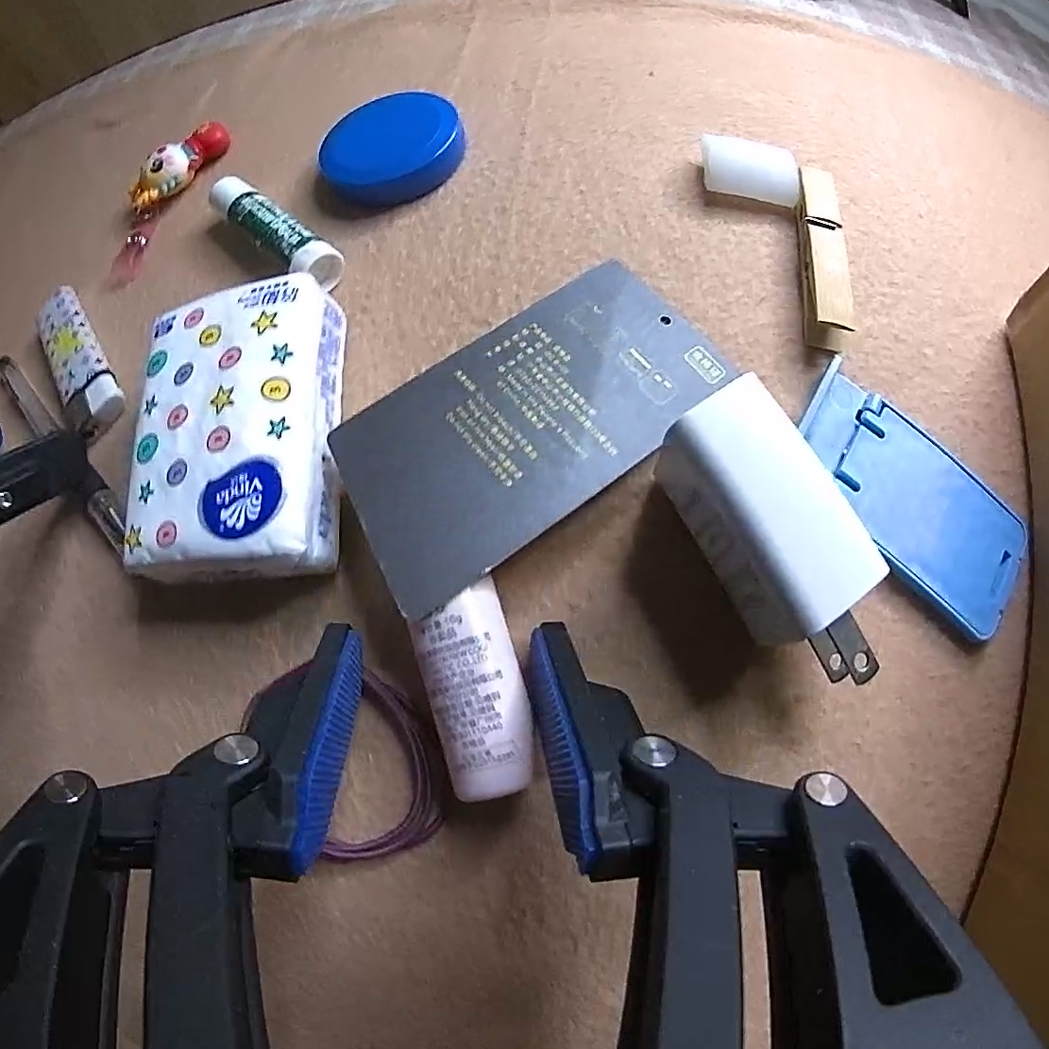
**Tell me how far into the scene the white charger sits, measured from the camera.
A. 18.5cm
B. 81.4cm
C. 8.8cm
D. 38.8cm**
C

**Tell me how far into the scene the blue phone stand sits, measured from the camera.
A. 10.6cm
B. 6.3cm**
A

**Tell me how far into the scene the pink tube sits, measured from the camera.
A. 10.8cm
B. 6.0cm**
A

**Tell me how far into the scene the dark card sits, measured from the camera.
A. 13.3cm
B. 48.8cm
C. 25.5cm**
A

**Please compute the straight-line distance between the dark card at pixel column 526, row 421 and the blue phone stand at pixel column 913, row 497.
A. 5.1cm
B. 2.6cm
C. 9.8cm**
C

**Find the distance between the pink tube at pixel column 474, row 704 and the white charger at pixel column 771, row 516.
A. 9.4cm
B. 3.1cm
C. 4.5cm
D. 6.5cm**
D

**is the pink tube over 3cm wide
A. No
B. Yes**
A

